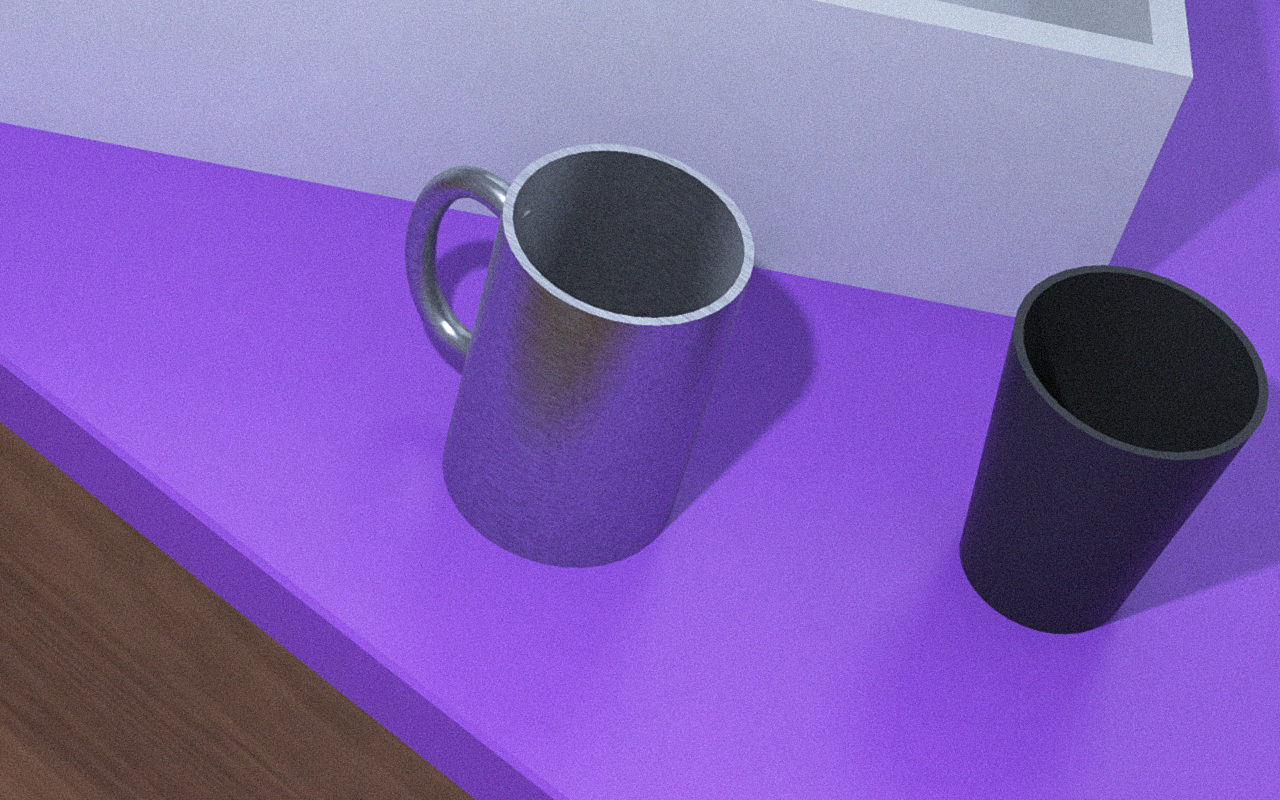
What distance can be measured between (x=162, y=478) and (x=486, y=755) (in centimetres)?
13.7

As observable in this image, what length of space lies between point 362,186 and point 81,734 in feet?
2.768

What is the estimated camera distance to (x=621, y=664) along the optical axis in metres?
0.920

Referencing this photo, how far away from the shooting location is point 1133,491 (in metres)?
0.901

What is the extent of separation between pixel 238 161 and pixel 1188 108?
0.378 meters

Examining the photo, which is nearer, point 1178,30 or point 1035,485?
point 1035,485

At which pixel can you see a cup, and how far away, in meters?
(1080, 485), 0.905 meters

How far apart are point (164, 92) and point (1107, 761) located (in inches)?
15.04

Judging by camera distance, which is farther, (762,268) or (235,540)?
(762,268)

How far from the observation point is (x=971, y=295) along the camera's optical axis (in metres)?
1.058

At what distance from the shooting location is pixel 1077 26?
1.099m

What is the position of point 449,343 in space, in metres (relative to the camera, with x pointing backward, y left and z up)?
(-0.959, 0.061, 0.018)

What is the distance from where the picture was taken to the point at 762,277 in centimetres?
105.1

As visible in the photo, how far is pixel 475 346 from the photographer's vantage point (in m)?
0.914

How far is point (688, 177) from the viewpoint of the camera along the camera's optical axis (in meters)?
0.913

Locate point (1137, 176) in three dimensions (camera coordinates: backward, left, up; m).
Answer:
(-1.014, -0.168, 0.076)

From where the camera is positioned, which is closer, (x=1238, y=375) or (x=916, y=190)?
(x=1238, y=375)

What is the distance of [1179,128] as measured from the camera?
115.7cm
